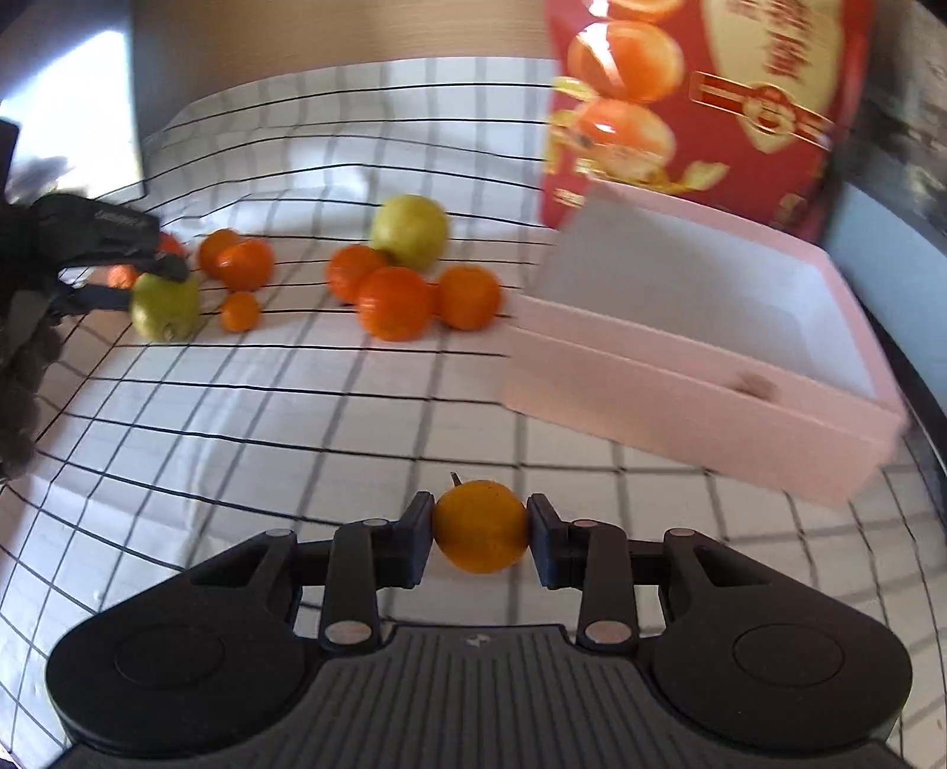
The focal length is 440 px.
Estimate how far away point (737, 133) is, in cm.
24.2
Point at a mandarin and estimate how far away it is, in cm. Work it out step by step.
Pixel: (396, 300)
Edges: (357, 304), (433, 304)
Size in pixels = 433 - 357 = 76 px
True size ≈ 4.4 cm
Depth = focal length × true size / size in pixels = 440 × 4.4 / 76 = 25.5 cm
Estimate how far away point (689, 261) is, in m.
0.31
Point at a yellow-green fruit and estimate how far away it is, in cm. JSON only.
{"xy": [409, 228], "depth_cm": 28.7}
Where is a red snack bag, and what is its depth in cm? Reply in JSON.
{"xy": [725, 105], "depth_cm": 23.2}
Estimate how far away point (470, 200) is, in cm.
37.6
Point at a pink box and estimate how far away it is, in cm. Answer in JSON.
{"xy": [639, 329], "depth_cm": 16.5}
